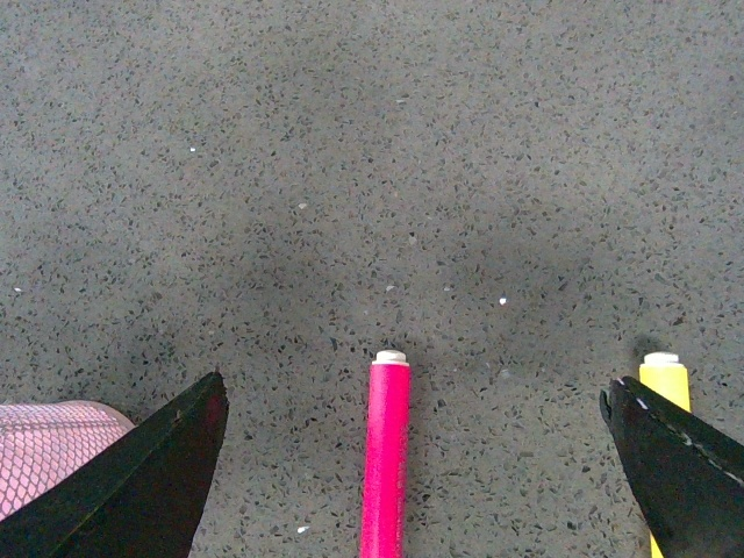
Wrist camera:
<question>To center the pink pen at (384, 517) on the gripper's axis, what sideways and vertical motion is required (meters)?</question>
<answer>left 0.004 / down 0.085</answer>
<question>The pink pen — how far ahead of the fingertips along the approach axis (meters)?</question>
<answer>0.025</answer>
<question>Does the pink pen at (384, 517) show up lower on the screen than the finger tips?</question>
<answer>yes</answer>
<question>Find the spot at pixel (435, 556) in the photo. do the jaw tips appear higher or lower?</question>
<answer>higher</answer>
